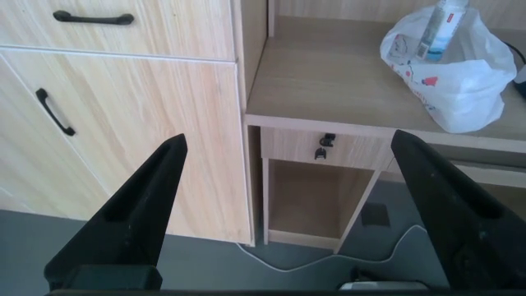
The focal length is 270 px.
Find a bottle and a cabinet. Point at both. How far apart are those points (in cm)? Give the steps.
Bottle: at (435, 30), depth ≈ 52.7 cm
Cabinet: at (123, 123), depth ≈ 56.7 cm
Difference across the image ≈ 65.4 cm
Depth difference = 56.7 − 52.7 = 4.0 cm
Total distance = √(difference across the image² + depth difference²) = √(65.4² + 4.0²) = 65.5 cm
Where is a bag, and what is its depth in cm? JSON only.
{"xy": [460, 78], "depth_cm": 44.1}
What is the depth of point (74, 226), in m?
1.024
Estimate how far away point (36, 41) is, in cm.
44.9
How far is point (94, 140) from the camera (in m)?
0.618
